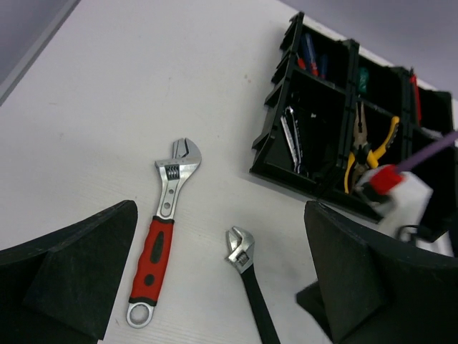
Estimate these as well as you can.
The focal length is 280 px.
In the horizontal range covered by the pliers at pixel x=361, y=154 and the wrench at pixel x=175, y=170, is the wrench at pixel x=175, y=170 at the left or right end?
left

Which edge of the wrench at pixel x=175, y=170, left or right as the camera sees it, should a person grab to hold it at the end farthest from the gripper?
left

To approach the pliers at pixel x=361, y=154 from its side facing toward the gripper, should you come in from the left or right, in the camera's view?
left

